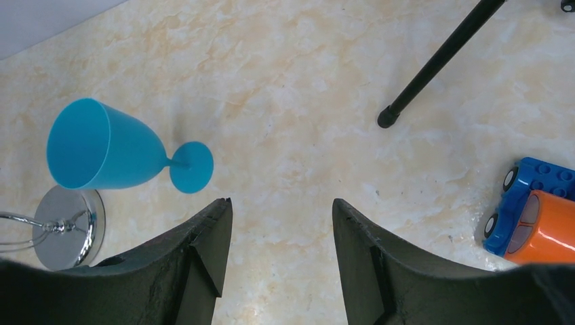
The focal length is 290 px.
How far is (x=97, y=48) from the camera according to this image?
52.6cm

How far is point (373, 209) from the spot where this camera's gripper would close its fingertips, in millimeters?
205

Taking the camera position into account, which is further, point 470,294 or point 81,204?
point 81,204

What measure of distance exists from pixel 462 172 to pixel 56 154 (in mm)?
403

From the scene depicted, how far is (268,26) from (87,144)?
0.27 m

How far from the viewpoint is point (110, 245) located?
1.482 feet

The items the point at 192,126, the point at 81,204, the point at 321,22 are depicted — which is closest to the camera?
the point at 321,22

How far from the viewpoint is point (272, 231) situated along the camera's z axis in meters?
0.36

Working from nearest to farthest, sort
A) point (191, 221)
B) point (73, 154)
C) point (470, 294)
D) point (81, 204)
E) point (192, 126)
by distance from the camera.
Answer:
point (470, 294)
point (191, 221)
point (73, 154)
point (192, 126)
point (81, 204)

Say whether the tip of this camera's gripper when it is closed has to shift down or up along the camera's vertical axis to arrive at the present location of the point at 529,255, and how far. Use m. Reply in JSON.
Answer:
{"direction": "down", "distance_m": 0.049}

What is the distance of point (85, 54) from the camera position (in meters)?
0.54

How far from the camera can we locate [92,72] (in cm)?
52.2

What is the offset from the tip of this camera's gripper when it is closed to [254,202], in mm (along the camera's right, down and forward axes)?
(-38, 29, 227)

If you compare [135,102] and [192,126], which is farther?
[135,102]

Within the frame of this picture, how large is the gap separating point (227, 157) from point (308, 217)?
0.452 feet

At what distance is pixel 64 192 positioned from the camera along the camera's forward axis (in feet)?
1.55

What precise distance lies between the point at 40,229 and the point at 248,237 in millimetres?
369

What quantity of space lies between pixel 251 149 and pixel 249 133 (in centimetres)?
2.4

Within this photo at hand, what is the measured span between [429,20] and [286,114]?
19.8cm

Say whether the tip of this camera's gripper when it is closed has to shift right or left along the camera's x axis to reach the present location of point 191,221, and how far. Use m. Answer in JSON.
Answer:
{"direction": "left", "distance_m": 0.032}

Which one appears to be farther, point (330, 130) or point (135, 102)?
point (135, 102)

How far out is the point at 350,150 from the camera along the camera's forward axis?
34.4 cm

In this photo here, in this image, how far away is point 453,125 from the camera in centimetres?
30.9

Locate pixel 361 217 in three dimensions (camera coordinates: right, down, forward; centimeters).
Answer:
(2.9, 2.1, 11.6)

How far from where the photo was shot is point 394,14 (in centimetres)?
34.8

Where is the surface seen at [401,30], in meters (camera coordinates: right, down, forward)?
(0.134, -0.158, 0.343)

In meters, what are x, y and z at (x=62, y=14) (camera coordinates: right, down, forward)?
(-0.413, -0.275, 0.530)
